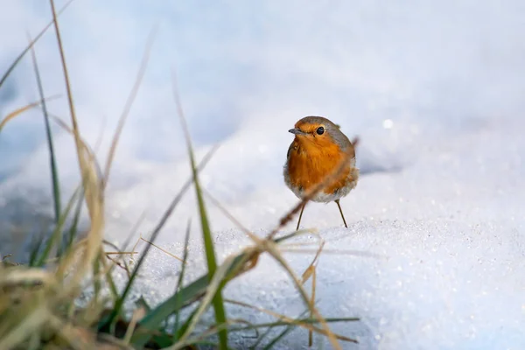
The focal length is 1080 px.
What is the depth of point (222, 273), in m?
0.591
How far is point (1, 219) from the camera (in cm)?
120.8
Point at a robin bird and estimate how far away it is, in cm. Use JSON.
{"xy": [320, 162], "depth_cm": 97.6}
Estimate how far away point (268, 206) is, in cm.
118.5
